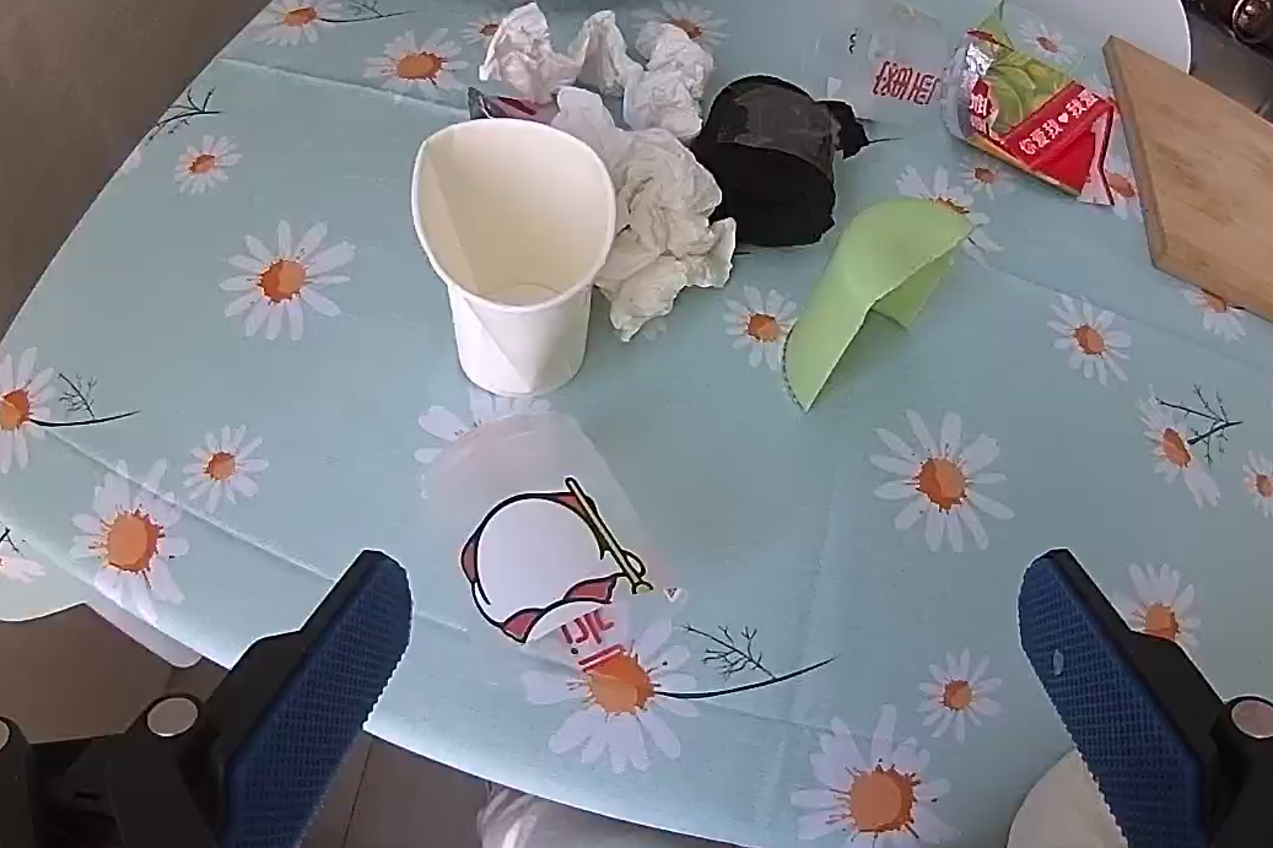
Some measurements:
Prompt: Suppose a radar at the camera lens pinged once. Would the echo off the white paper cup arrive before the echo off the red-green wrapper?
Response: yes

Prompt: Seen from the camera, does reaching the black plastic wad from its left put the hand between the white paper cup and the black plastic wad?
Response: yes

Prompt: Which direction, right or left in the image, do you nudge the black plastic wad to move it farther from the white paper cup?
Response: right

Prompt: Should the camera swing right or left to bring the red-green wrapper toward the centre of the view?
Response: right

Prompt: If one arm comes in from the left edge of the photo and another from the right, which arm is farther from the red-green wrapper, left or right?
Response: left

